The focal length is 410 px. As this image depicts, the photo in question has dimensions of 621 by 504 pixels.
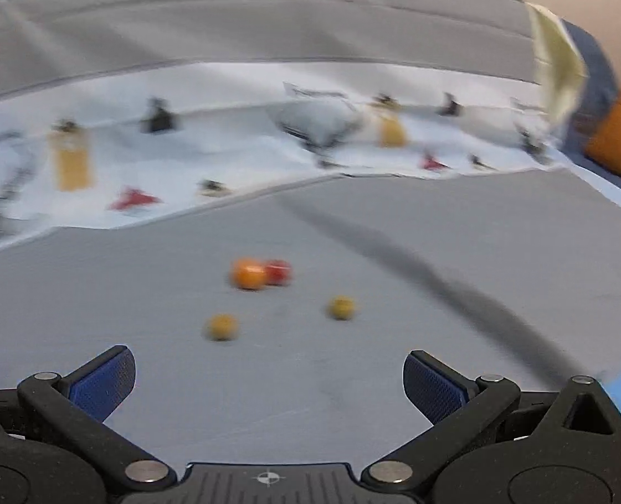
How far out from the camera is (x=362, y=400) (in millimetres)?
343

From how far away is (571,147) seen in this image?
3.374 feet

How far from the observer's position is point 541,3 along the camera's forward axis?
0.938 metres

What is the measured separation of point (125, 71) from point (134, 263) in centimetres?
34.3

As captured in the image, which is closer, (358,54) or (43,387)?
(43,387)

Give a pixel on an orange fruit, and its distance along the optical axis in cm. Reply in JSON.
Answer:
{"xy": [247, 274], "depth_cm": 47.0}

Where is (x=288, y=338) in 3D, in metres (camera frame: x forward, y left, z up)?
(0.406, 0.021, -0.086)

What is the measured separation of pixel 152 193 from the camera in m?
0.650

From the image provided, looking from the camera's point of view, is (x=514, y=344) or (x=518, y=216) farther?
(x=518, y=216)

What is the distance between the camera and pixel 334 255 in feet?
1.759

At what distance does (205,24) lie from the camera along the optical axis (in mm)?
625

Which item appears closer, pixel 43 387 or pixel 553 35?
pixel 43 387

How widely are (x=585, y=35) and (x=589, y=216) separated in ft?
2.255

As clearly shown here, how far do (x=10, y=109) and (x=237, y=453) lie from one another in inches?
25.76

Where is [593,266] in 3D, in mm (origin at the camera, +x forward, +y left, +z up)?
(538, -443, -21)

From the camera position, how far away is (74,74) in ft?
1.855

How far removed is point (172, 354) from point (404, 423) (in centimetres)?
22.3

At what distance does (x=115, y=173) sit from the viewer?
25.34 inches
